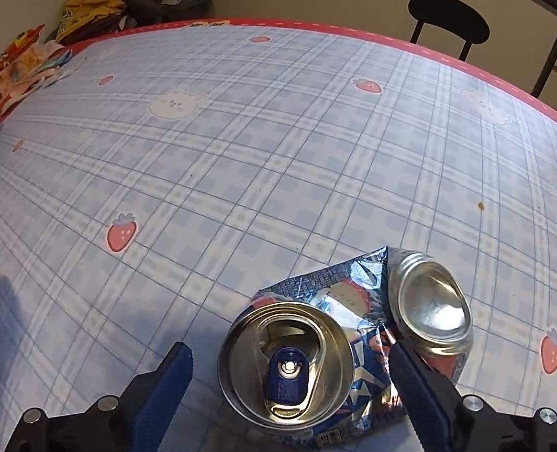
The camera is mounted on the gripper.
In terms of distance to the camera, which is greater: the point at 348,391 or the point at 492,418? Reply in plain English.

It would be the point at 348,391.

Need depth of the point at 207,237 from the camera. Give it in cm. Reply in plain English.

Roughly 17.4 cm.

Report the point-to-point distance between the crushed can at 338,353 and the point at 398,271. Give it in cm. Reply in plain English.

About 5.2 cm apart.

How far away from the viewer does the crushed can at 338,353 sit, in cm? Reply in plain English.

Looks like 10.8 cm.

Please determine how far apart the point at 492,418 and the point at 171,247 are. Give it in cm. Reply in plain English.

Roughly 17.9 cm.

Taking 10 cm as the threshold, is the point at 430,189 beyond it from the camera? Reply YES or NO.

YES

